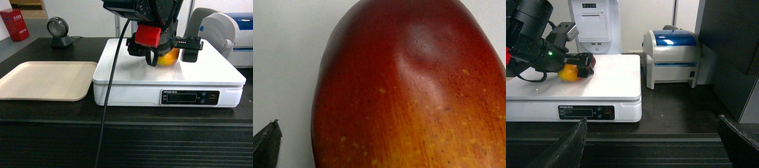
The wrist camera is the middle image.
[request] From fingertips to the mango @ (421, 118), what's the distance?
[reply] 4.1 centimetres
